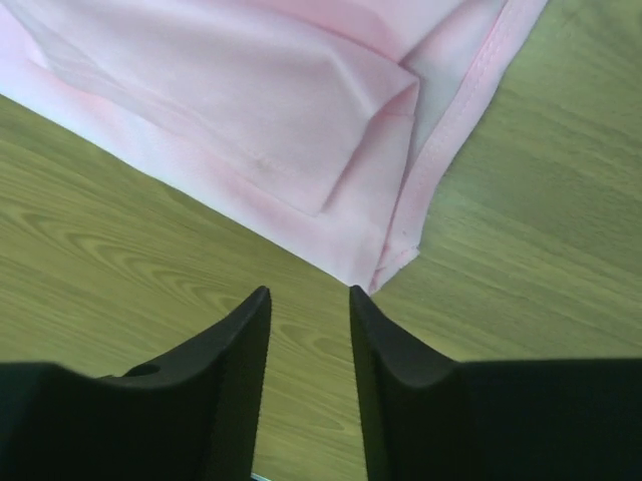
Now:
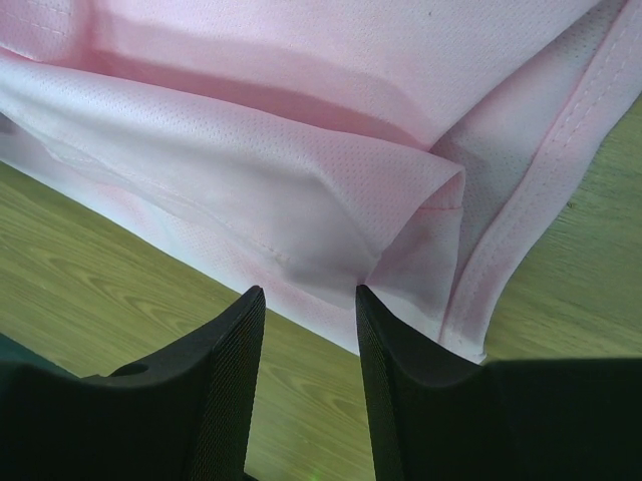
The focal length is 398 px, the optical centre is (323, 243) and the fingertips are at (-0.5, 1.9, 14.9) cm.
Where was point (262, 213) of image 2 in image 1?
[256, 115]
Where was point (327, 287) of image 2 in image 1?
[299, 190]
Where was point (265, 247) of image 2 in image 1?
[250, 151]
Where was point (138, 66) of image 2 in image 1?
out of view
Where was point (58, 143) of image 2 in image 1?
[55, 38]
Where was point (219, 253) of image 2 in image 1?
[197, 163]
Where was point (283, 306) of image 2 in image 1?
[251, 220]
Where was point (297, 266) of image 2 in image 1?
[276, 170]
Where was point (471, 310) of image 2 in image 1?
[414, 204]
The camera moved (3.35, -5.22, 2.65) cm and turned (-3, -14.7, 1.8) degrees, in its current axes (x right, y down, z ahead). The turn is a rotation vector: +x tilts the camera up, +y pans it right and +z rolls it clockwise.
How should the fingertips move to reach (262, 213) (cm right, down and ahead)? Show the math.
In image 1: (256, 115)
Lens distortion: small
Corrected for the turn = (256, 115) rotated by (3, 14.7, -1.8) degrees = (354, 94)
Disparity in y = 94 - 213 = -119 px
Pixels from centre = 94 - 243 = -149 px
Depth = (focal length * move down - pixels from centre * move ahead) / disparity = (398 * (-5.22) - (-149) * 2.65) / (-119) = (-2077.56 - (-394.85)) / (-119) = -1682.71 / (-119) = 14.1 cm
Right of the camera = (x - centre x) * depth / focal length = (262 - 323) * 14.1 / 398 = -2.2 cm
Down from the camera = (y - centre y) * depth / focal length = (213 - 243) * 14.1 / 398 = -1.1 cm
From the fingertips = (right, down, depth) - fingertips = (-2.2, -1.1, 14.1) - (-0.5, 1.9, 14.9) = (-1.7, -3.0, -0.8) cm
Would the fingertips close on that exact spot? no
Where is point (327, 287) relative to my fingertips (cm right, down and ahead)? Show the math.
In image 1: (299, 190)
Lens distortion: small
Corrected for the turn = (299, 190) rotated by (3, 14.7, -1.8) degrees = (400, 167)
Disparity in y = 167 - 287 = -120 px
Pixels from centre = 167 - 243 = -76 px
Depth = (focal length * move down - pixels from centre * move ahead) / disparity = (398 * (-5.22) - (-76) * 2.65) / (-120) = (-2077.56 - (-201.4)) / (-120) = -1876.16 / (-120) = 15.6 cm
Right of the camera = (x - centre x) * depth / focal length = (327 - 323) * 15.6 / 398 = 0.2 cm
Down from the camera = (y - centre y) * depth / focal length = (287 - 243) * 15.6 / 398 = 1.7 cm
From the fingertips = (right, down, depth) - fingertips = (0.2, 1.7, 15.6) - (-0.5, 1.9, 14.9) = (0.7, -0.2, 0.7) cm
Would the fingertips close on that exact spot? maybe
